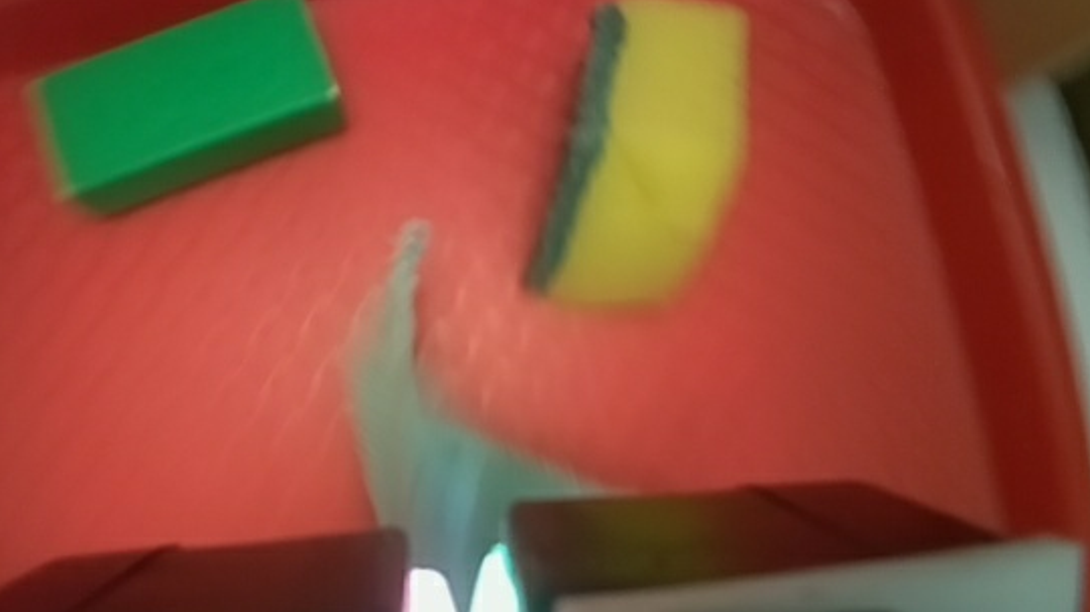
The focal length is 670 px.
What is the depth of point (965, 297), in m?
0.14
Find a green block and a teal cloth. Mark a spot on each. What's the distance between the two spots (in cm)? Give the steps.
Green block: pixel (227, 89), depth ≈ 13.2 cm
Teal cloth: pixel (443, 483), depth ≈ 13.7 cm
Difference across the image ≈ 9.1 cm
Depth difference = 13.7 − 13.2 = 0.5 cm
Distance = √(difference across the image² + depth difference²) = √(9.1² + 0.5²) = 9.1 cm
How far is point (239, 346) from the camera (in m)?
0.14
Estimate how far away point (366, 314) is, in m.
0.14
